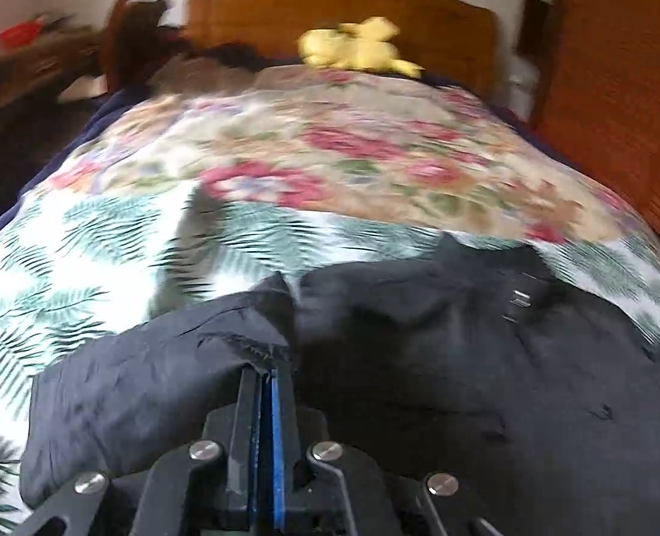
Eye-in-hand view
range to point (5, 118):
77.7 cm
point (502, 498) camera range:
22.3 cm
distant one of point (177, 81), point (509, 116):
point (509, 116)
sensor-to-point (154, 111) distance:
81.2 cm
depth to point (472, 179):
75.2 cm
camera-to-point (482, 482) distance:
23.3 cm
